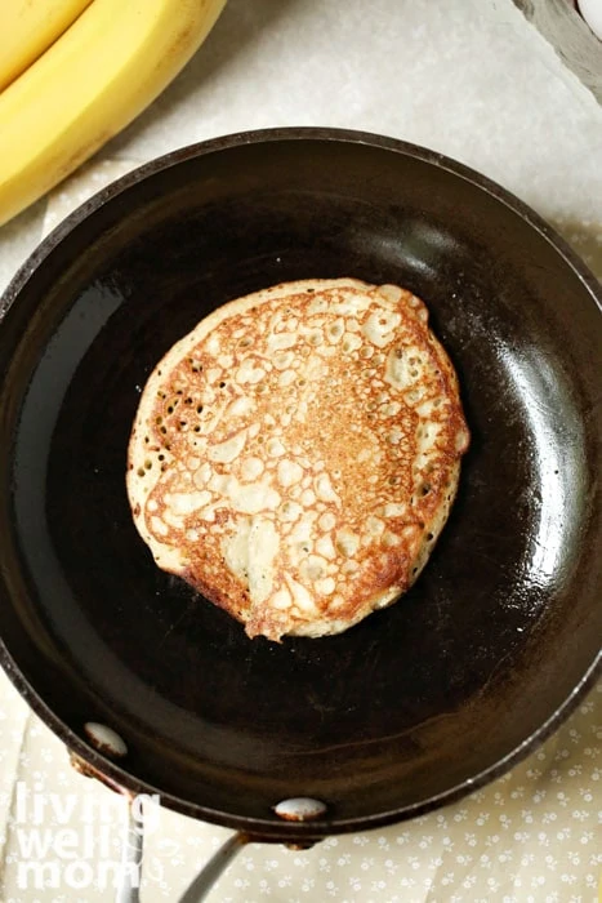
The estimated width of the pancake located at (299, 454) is 11.5 cm.
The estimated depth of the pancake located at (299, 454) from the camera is 49.6 cm.
